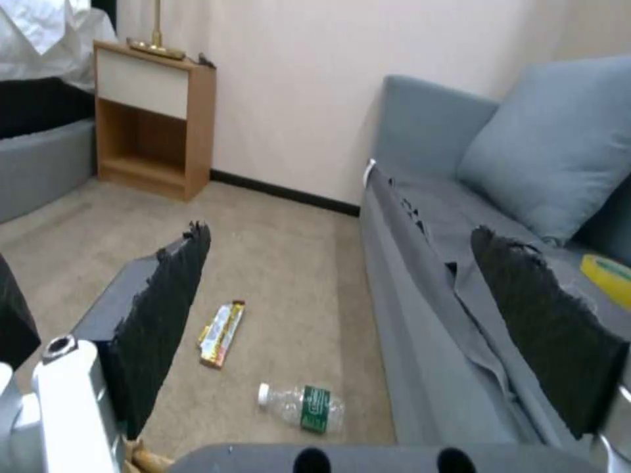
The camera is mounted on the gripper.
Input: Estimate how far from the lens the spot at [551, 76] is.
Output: 110.1 centimeters.
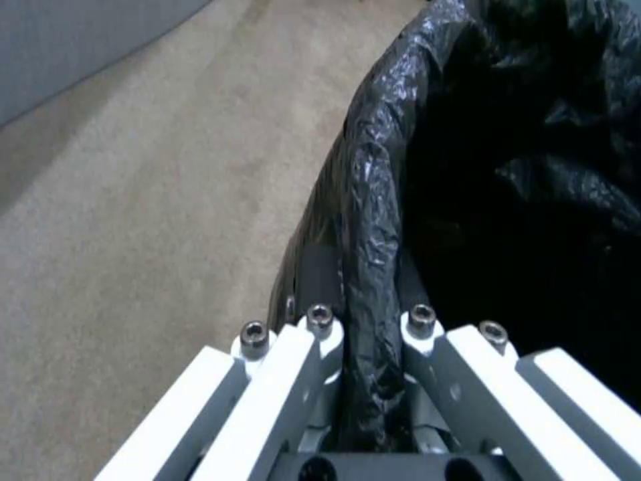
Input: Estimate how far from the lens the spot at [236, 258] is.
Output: 52.0 centimeters.
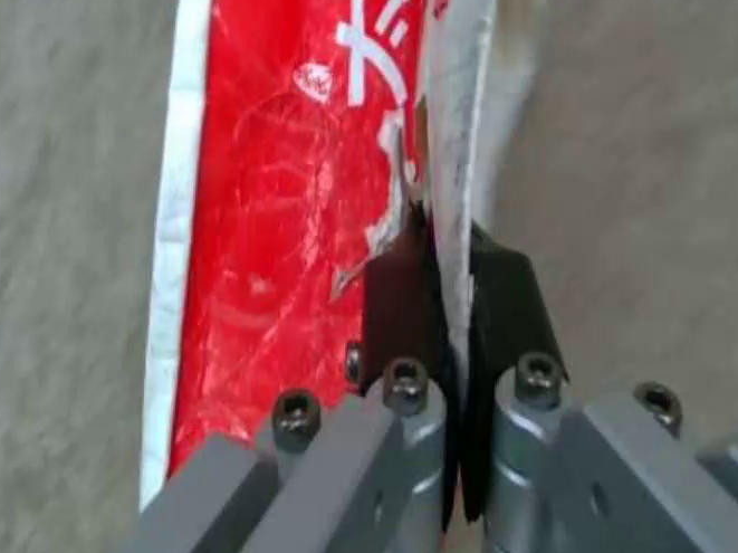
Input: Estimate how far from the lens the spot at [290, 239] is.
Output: 15.2 centimeters.
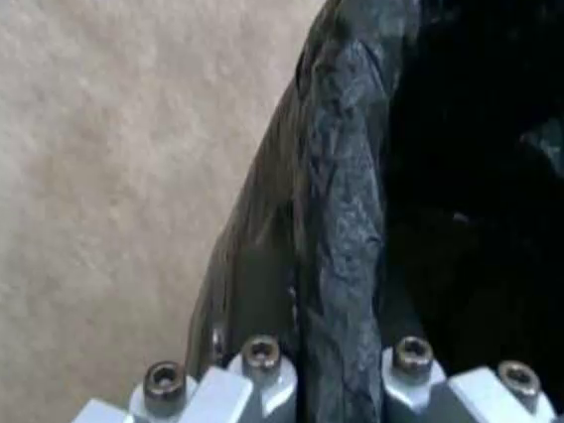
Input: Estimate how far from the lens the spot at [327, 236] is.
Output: 9.9 centimeters.
